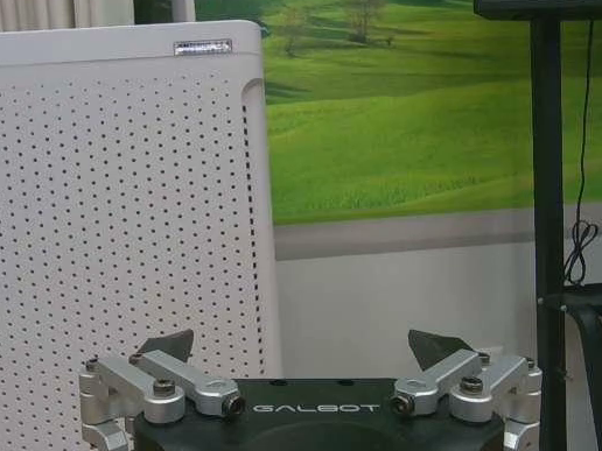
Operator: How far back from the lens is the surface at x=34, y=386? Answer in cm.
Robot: 55.6 centimetres
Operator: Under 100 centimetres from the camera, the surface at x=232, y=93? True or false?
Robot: true
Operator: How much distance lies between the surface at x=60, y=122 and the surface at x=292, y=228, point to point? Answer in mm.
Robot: 635 millimetres
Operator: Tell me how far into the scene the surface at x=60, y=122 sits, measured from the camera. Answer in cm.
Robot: 54.4 centimetres
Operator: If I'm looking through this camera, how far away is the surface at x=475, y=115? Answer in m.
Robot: 1.119 metres
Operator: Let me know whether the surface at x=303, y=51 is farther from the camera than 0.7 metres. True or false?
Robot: true
